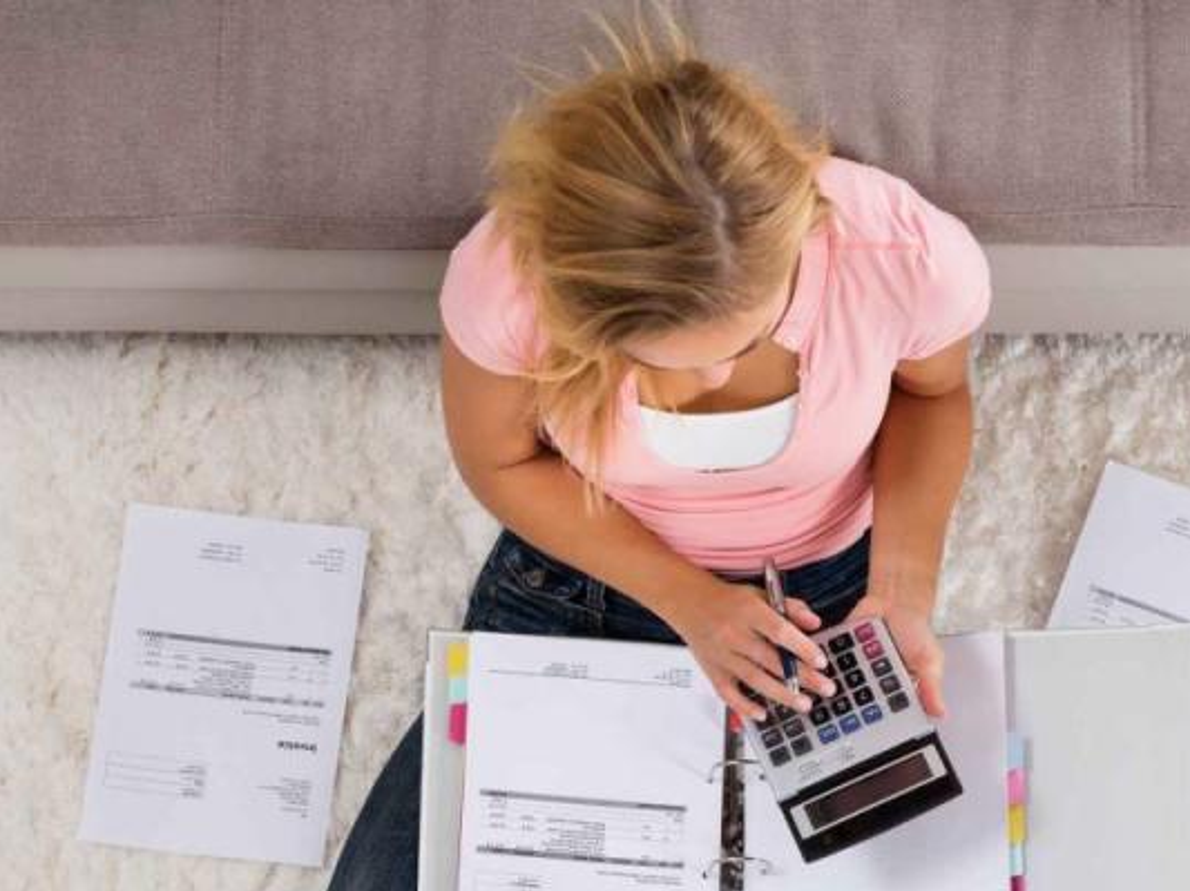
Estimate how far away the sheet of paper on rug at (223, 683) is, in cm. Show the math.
Endpoints: (246, 515), (200, 856)
True size ~ 35.4 cm
Size in the image = sqrt((246 - 200)**2 + (856 - 515)**2) = 344 px
Focal length ~ 1670 px
Depth = focal length * true size / size in the image = 1670 * 35.4 / 344 = 171.9 cm
